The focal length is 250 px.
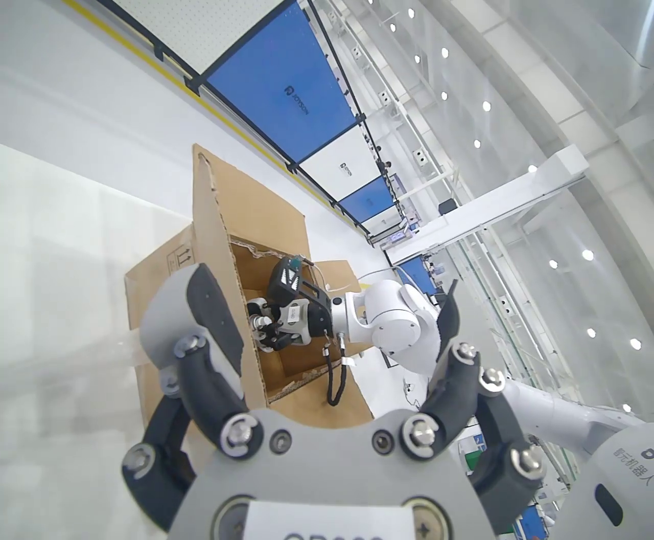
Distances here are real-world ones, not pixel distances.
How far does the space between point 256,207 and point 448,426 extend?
43.2cm

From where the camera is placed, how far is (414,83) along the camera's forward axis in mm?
5897

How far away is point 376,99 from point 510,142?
314.5 cm

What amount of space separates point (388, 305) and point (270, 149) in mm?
2731

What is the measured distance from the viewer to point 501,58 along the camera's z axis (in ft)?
13.093

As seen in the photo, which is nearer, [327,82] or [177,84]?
[177,84]

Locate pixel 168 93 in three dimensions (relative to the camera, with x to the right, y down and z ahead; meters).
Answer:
(-1.075, -1.171, 1.531)

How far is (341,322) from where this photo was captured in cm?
37.7

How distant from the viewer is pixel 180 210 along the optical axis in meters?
1.281

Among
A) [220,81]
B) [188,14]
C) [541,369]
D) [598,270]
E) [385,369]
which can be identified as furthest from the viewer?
[541,369]

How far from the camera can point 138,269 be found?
1.112 ft

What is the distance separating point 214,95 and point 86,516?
8.278 ft

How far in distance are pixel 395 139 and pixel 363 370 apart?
5.659 meters

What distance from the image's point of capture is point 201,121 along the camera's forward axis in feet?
5.687

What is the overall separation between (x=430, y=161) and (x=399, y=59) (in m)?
2.708

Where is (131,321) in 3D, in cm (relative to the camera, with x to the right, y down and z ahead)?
(-28.5, 7.3, 33.6)

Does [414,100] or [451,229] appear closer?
[451,229]

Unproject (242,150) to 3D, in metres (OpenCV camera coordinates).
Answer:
(-0.768, -1.051, 2.096)

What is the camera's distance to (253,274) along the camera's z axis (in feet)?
1.645

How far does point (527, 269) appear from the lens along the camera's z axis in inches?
216.05

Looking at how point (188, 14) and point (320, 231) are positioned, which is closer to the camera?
point (188, 14)

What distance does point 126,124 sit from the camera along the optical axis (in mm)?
1175

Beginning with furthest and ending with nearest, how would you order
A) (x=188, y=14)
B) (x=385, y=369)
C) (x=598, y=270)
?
(x=598, y=270) > (x=385, y=369) > (x=188, y=14)
